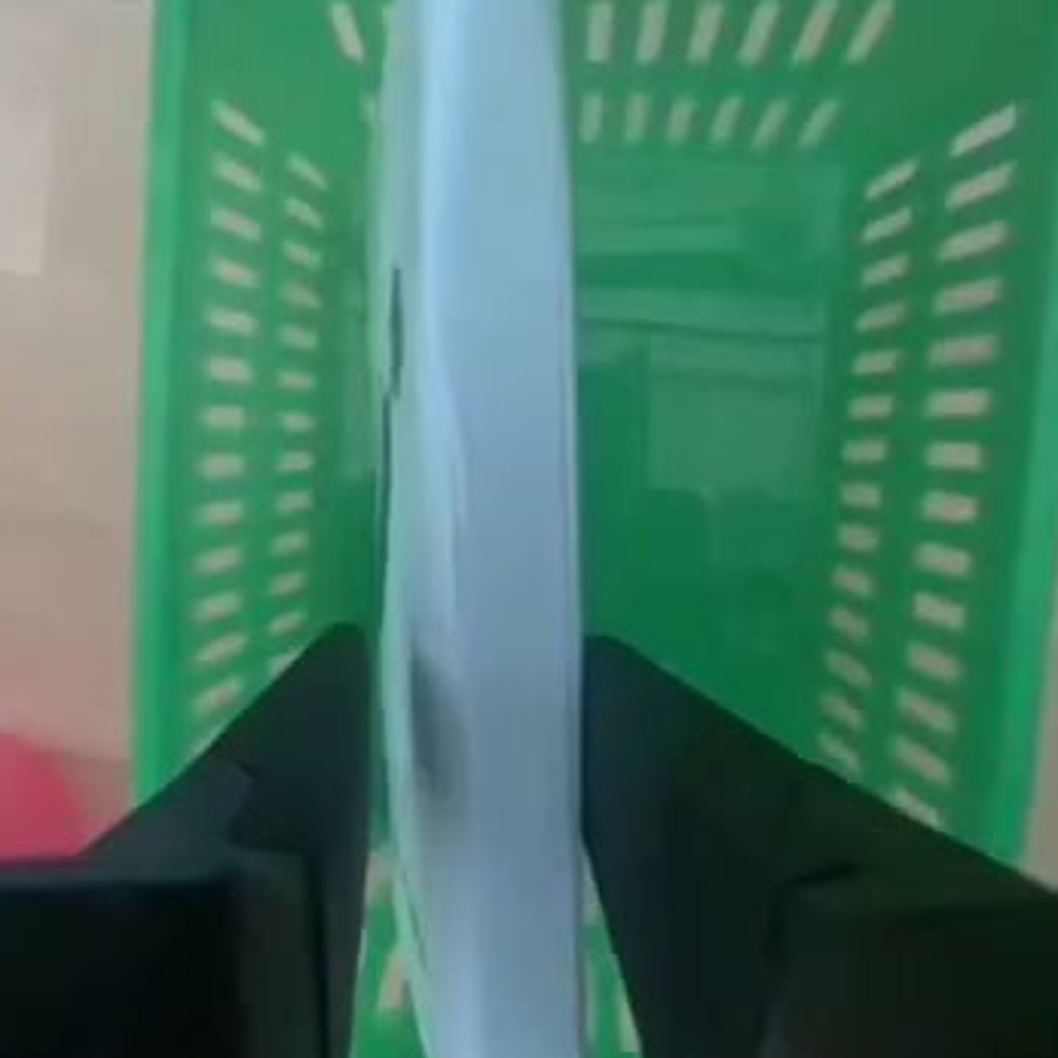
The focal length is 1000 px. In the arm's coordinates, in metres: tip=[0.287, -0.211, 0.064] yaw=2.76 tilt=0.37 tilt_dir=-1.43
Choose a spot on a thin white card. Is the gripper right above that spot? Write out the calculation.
Thin white card: pixel (469, 435)
Where the gripper would land: (503, 689)
Gap right in the image ≈ -0.002 m
Gap up in the image ≈ 0.027 m
Image right, in the arm's axes = (cos(yaw), sin(yaw)) = (cos(2.76), sin(2.76)) = (-0.928, 0.372)
Image up, in the arm's axes = (-sin(yaw), cos(yaw)) = (-0.372, -0.928)
Move = gap right × image right + gap up × image up = -0.002 × (-0.928, 0.372) + 0.027 × (-0.372, -0.928) = (-0.008, -0.026) m
New position = tip + move = (0.287, -0.211) + (-0.008, -0.026) = (0.279, -0.237) m
Length of the move = √((-0.008)² + (-0.026)²) = 0.027 m
Lined up (within 0.02 m)? 0.027 ≥ 0.02, so no
